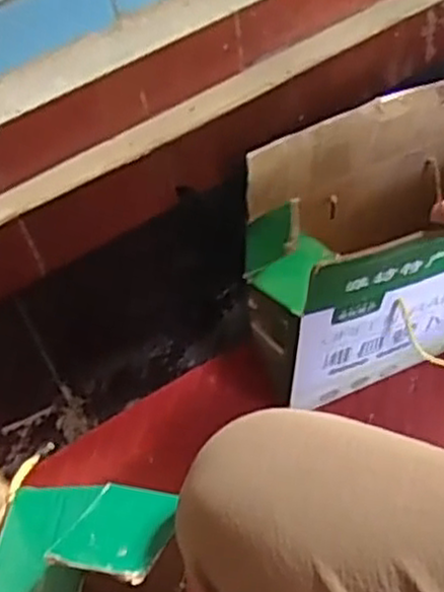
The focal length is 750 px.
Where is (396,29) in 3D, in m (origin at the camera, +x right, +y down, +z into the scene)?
(0.181, -0.269, 0.799)

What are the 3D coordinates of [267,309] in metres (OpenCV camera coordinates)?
(0.048, 0.016, 0.794)

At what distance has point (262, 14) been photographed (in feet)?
2.426

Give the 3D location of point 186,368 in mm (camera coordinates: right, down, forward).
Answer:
(-46, 96, 974)

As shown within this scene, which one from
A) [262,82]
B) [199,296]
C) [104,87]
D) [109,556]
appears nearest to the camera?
[109,556]

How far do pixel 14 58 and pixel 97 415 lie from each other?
0.430 m

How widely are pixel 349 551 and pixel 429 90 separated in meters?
0.529

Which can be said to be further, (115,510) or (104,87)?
(104,87)

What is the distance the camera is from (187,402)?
3.093ft

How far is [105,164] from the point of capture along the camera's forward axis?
0.710m

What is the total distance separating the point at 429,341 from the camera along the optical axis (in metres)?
0.894

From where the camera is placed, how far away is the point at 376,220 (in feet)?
2.989

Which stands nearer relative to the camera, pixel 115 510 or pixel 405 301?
pixel 115 510

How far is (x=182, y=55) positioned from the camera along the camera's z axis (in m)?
0.706

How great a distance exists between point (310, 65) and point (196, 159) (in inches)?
5.86

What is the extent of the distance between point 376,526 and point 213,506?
0.087 meters

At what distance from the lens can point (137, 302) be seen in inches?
33.13

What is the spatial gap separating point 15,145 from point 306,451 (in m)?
0.396

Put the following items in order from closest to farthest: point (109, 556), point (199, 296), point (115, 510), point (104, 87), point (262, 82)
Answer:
point (109, 556) → point (115, 510) → point (104, 87) → point (262, 82) → point (199, 296)

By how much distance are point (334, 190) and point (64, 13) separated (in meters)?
0.321

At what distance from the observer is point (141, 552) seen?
0.431 meters

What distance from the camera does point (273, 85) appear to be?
74.2 cm

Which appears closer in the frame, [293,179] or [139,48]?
[139,48]
